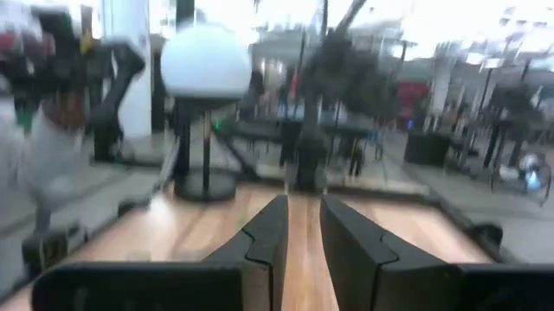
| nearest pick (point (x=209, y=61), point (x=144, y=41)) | point (x=209, y=61) |
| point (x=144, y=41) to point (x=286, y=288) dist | 163.7 in |
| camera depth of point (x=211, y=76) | 22.7 in |
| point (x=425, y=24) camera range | 176.3 in |
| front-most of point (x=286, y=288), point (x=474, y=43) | point (x=286, y=288) |
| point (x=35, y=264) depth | 14.7 in |
